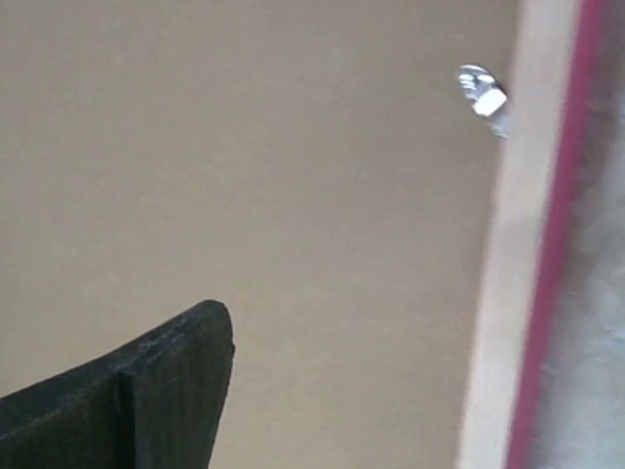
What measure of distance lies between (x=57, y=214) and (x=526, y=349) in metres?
0.21

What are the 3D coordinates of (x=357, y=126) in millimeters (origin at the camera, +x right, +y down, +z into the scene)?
(14, -33, 220)

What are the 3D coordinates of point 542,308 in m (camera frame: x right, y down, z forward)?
(0.066, 0.021, 0.194)

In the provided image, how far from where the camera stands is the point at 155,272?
0.28m

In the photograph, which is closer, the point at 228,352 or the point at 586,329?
the point at 228,352

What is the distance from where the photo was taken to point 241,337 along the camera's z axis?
0.844 feet

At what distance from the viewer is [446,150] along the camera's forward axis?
206 mm

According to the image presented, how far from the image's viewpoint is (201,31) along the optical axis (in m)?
0.25

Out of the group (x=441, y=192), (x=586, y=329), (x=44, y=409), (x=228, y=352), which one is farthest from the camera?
(x=441, y=192)

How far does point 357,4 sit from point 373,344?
10.5cm

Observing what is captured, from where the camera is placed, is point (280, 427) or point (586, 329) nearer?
point (586, 329)

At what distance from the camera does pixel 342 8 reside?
0.22 metres

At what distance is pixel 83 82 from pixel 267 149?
0.316ft

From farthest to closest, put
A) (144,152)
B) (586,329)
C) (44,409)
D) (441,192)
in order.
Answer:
(144,152) → (441,192) → (586,329) → (44,409)

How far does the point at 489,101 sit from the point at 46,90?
0.642 ft

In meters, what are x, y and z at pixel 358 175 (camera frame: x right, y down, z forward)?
(0.015, -0.018, 0.222)

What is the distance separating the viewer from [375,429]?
0.23 meters

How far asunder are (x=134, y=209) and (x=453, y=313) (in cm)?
13.6

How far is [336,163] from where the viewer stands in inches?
8.92

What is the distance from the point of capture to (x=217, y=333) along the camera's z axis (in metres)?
0.14

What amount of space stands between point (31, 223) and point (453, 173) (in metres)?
0.20

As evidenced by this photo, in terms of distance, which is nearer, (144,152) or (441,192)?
(441,192)

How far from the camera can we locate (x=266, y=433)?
0.25 m
